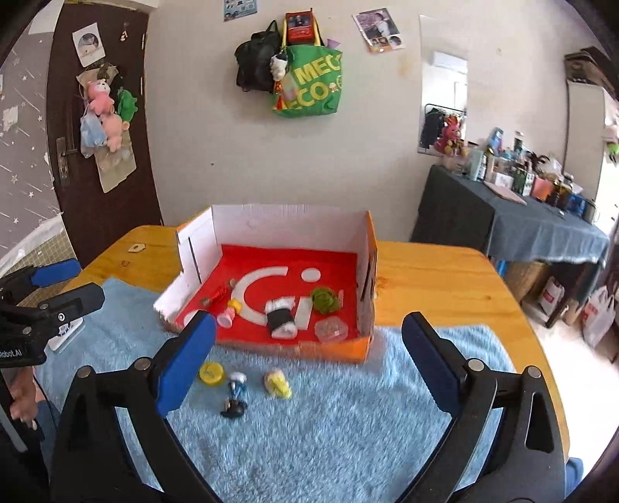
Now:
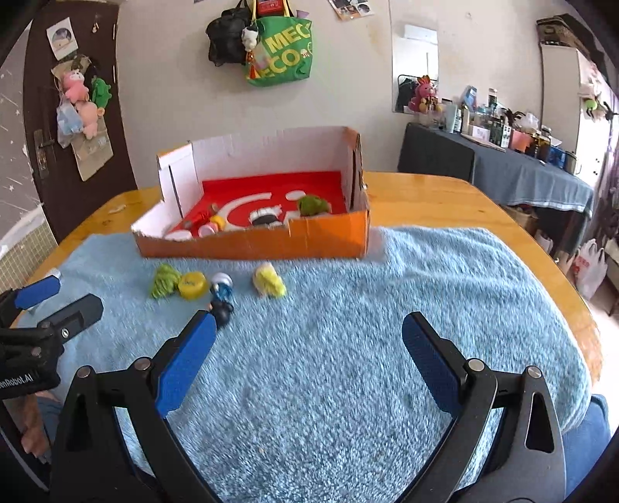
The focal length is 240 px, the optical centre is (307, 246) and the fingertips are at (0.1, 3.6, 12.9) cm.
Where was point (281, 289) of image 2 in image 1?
[287, 394]
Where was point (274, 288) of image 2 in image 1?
[282, 393]
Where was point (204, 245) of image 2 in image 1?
[222, 338]
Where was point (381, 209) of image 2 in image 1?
[390, 297]
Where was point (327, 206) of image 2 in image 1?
[338, 302]
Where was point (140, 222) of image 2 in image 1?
[161, 298]
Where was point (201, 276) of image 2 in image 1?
[219, 368]
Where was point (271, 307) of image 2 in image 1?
[278, 406]
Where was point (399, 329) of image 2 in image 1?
[376, 437]
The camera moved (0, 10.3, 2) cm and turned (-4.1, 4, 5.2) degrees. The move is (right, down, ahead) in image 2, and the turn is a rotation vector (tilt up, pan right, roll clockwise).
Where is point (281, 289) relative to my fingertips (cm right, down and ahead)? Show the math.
In image 1: (287, 394)
Lens distortion: too large to triangulate
Depth by eye ≈ 20.4 cm
Right of the camera = (x − centre x) × depth ÷ focal length = (281 − 307) × 20.4 ÷ 240 = -2.2 cm
Down from the camera = (y − centre y) × depth ÷ focal length = (289 − 246) × 20.4 ÷ 240 = 3.7 cm
From the fingertips = (right, down, depth) − fingertips = (-2.2, 3.7, 20.4) − (0.1, 3.6, 12.9) = (-2.3, 0.1, 7.5) cm
If I closed now, would that point be between the fingertips? no
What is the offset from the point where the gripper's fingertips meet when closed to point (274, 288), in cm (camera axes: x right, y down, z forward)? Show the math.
In image 1: (282, 393)
Lens distortion: too large to triangulate
Depth by eye ≈ 20.1 cm
Right of the camera = (x − centre x) × depth ÷ focal length = (274 − 307) × 20.1 ÷ 240 = -2.8 cm
Down from the camera = (y − centre y) × depth ÷ focal length = (288 − 246) × 20.1 ÷ 240 = 3.5 cm
From the fingertips = (right, down, depth) − fingertips = (-2.8, 3.5, 20.1) − (0.1, 3.6, 12.9) = (-2.9, -0.1, 7.2) cm
If I closed now, would that point be between the fingertips? no
